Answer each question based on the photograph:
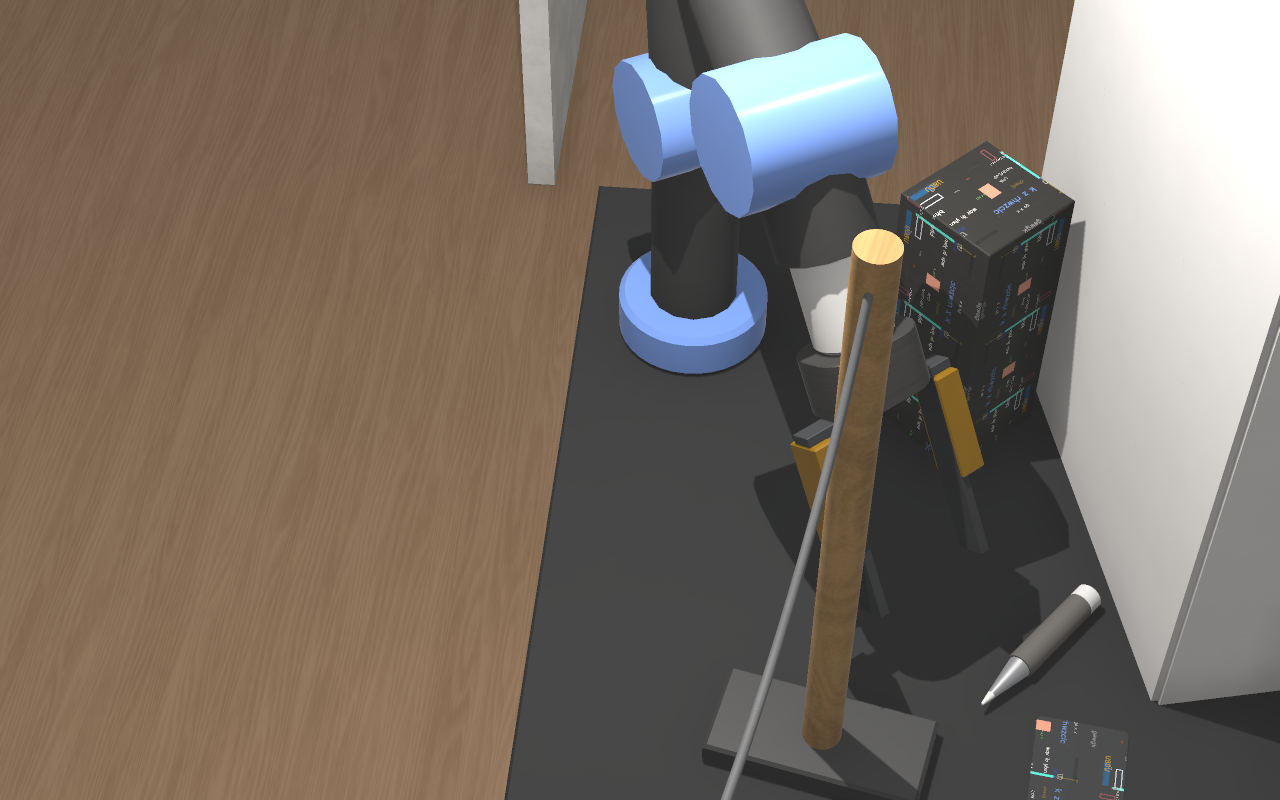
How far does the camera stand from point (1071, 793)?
121.1 cm

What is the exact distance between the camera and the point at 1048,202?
1.266m

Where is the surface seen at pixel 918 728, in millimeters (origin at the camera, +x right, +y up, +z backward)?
(163, -192, -1225)

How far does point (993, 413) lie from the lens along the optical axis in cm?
136.7

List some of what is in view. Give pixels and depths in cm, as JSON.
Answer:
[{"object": "marker", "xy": [1046, 639], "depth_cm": 126.6}]

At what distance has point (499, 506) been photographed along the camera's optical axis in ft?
7.146

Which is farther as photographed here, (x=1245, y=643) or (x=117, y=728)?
(x=117, y=728)

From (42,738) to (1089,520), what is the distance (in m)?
1.096

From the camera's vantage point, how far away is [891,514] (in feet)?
4.440

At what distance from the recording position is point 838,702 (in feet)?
3.879

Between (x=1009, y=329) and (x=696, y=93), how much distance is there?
0.307m

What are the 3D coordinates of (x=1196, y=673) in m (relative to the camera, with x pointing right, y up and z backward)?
(0.327, -0.161, -1.234)

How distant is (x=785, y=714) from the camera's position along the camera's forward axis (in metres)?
1.231

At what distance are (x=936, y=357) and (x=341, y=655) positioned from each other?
3.321 ft

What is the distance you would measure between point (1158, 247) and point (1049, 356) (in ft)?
0.764

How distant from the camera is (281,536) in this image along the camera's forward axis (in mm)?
2151

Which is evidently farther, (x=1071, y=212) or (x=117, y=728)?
(x=117, y=728)

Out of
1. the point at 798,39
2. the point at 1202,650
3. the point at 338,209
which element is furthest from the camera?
the point at 338,209
